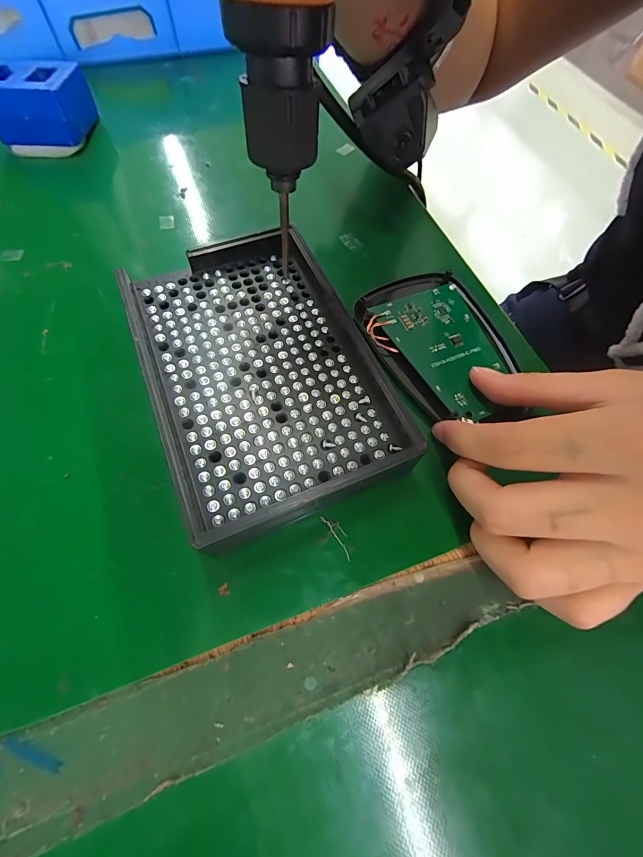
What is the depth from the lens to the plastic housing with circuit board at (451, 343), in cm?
17.9
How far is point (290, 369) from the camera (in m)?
0.148
